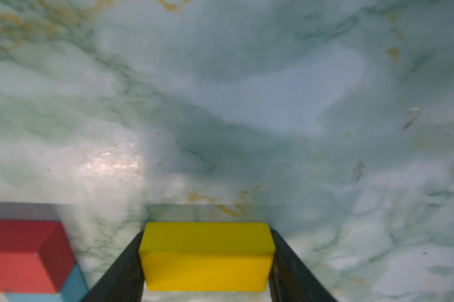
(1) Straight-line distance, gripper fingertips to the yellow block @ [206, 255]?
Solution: Around 17 mm, I'd say.
